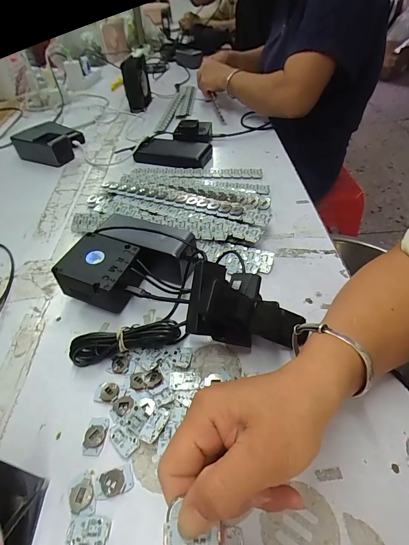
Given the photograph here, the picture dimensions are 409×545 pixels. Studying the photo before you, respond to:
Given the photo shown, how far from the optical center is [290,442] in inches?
6.49

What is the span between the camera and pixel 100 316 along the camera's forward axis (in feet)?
1.178

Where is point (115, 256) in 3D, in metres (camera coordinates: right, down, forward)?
(-0.104, -0.019, 0.348)

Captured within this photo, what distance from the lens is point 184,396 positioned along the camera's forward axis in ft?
0.918

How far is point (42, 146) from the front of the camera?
631 millimetres

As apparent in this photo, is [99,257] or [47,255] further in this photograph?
[47,255]

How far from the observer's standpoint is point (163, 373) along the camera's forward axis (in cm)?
29.7

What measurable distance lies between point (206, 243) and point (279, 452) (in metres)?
0.285

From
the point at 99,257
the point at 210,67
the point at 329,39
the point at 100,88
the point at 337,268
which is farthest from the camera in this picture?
the point at 100,88

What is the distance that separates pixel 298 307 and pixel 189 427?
0.218m

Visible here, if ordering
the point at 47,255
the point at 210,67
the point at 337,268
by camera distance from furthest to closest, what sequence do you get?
the point at 210,67 → the point at 47,255 → the point at 337,268

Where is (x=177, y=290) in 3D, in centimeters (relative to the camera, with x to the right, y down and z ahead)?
(-3.2, 2.2, 35.8)

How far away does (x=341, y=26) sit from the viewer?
56.2cm

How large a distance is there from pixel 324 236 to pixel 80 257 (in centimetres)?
32.6

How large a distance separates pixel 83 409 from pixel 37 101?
1064 mm

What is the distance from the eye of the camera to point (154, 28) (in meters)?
1.844

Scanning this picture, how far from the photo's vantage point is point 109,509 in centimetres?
22.9

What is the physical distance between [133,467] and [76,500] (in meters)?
0.046

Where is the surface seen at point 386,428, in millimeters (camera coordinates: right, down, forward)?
(155, 133, 255)

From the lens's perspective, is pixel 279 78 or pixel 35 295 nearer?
pixel 35 295

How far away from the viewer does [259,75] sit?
0.693m

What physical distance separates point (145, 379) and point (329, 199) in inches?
32.79

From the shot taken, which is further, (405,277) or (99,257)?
(99,257)
